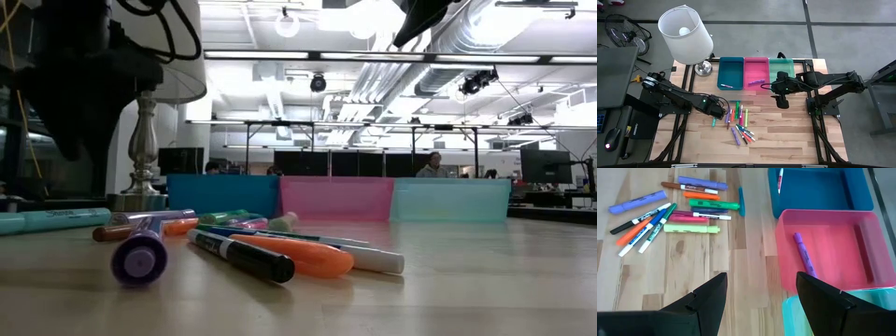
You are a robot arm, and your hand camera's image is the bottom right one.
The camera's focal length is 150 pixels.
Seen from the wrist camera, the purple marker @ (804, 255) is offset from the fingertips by 12.3 centimeters to the right.
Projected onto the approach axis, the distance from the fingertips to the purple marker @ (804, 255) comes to 24.9 centimeters.
